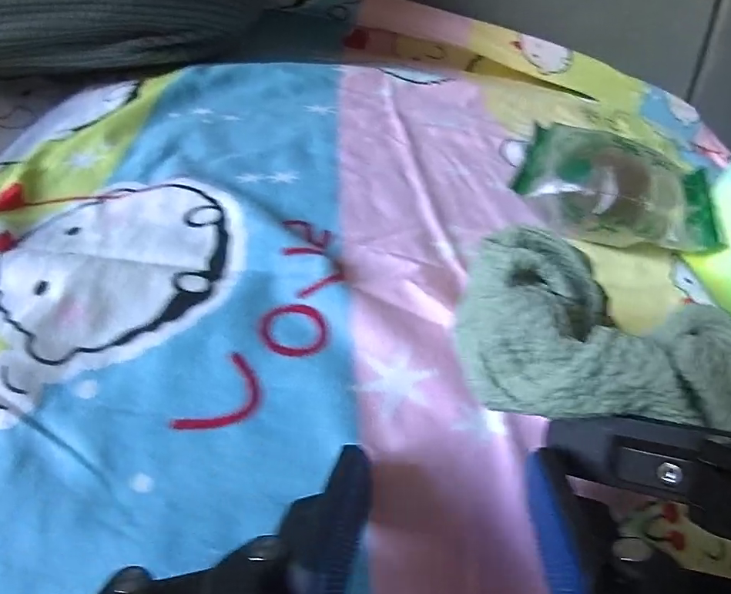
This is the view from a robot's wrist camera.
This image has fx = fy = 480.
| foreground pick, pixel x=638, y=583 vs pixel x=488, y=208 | pixel x=638, y=583 |
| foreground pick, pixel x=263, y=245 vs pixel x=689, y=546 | pixel x=689, y=546 |
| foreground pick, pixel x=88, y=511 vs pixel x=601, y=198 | pixel x=88, y=511 |
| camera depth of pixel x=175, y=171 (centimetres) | 21 |
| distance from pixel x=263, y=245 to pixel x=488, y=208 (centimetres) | 12 |
